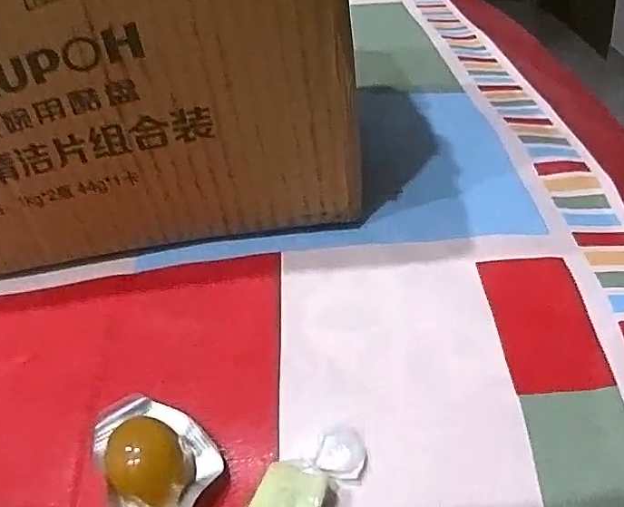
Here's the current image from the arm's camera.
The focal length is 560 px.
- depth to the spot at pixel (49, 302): 20.8 cm.
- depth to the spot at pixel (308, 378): 16.6 cm.
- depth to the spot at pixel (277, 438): 15.1 cm.
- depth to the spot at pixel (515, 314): 17.8 cm.
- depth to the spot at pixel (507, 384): 15.8 cm.
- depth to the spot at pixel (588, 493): 12.7 cm.
